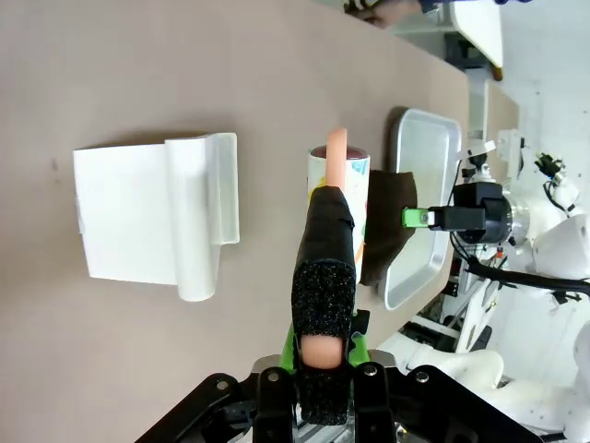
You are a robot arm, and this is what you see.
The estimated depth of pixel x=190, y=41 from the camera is 0.254 m.
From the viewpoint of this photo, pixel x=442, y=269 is 0.843 m away.
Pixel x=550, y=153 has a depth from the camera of 2.572 m.
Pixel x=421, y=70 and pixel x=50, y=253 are 0.628 m apart.
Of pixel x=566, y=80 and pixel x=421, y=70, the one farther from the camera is pixel x=566, y=80.
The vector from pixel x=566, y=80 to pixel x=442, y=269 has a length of 3.069 m.
